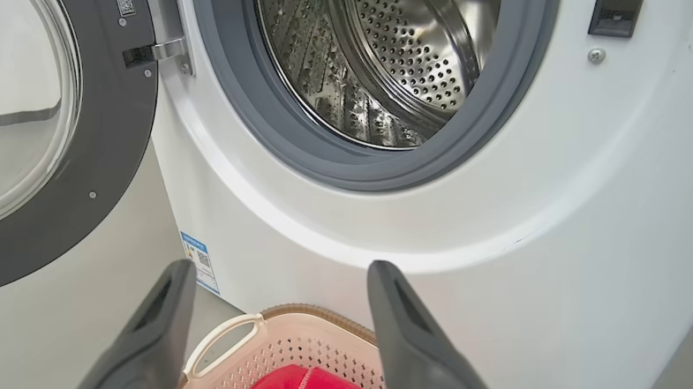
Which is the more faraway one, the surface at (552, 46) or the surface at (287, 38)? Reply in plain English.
The farther one is the surface at (287, 38).

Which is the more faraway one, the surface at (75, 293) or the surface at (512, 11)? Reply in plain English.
The farther one is the surface at (75, 293).

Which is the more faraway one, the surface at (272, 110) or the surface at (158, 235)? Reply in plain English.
The farther one is the surface at (158, 235).

